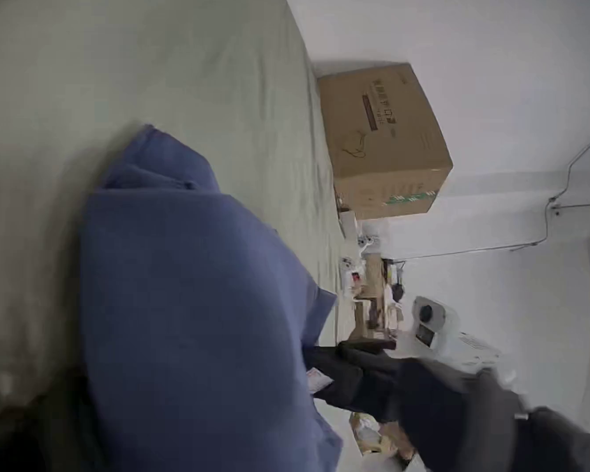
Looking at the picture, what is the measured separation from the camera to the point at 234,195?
0.16m

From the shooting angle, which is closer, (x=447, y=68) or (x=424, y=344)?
(x=424, y=344)

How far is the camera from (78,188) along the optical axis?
2.25 inches

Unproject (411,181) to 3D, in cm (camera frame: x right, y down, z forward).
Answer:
(48.1, -23.0, 95.6)

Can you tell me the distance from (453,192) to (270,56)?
236.9 centimetres

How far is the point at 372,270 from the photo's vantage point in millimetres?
1965

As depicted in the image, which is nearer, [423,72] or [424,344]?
[424,344]

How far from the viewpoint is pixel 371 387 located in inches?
6.36

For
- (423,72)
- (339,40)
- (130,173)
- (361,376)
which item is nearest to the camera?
(130,173)

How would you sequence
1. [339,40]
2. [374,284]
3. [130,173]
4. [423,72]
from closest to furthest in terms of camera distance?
[130,173]
[339,40]
[423,72]
[374,284]

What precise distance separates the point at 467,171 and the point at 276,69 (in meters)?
2.24

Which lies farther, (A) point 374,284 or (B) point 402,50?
(A) point 374,284

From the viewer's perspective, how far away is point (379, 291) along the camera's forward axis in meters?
1.97

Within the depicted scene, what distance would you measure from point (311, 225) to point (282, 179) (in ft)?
0.46

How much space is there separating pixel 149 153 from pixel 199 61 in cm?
9.5

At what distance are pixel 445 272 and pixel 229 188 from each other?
3632 millimetres

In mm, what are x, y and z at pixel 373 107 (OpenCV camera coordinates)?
(348, -562, 982)

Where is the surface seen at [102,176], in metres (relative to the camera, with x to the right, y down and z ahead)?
(-0.064, -0.021, 0.067)

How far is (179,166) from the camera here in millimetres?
93

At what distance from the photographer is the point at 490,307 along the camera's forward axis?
2768 mm

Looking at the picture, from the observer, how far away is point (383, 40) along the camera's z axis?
0.87 metres

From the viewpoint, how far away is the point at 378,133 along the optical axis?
94.6cm

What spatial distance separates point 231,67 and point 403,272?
3446mm
